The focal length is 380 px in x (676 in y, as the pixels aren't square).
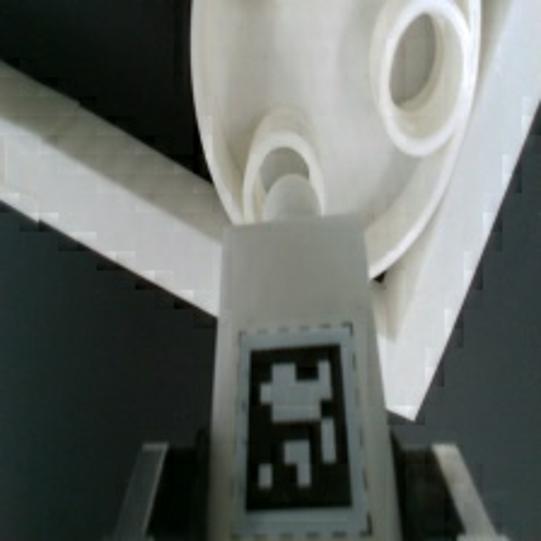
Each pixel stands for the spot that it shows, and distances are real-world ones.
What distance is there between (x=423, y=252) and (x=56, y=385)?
19.8 cm

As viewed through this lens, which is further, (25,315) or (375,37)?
(25,315)

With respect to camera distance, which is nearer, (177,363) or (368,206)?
(368,206)

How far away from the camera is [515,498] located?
0.726 feet

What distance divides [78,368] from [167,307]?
5.9cm

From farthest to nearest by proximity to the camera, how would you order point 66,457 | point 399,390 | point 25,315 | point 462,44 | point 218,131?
point 66,457, point 25,315, point 399,390, point 218,131, point 462,44

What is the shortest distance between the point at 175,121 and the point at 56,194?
5.0 centimetres

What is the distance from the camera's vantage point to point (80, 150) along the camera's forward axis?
0.508ft

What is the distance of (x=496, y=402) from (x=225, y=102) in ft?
0.543

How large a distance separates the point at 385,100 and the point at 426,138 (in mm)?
17

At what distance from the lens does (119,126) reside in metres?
0.174

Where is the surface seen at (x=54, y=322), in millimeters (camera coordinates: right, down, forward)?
(-118, 17, 205)

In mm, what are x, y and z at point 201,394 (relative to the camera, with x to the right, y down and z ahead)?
(-41, 40, 213)

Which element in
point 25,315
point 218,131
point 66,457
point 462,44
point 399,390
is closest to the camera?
point 462,44

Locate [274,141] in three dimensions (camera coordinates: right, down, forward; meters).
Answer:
(0.000, -0.026, 0.141)

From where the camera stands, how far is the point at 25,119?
0.498 feet

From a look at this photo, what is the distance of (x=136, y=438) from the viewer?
225 millimetres

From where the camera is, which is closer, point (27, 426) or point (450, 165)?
point (450, 165)

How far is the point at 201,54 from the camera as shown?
0.132m

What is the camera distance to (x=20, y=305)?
8.02 inches

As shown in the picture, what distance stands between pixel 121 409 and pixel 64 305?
0.148ft

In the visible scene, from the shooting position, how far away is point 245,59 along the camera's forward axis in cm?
15.0

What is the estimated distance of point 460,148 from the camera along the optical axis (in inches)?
5.48
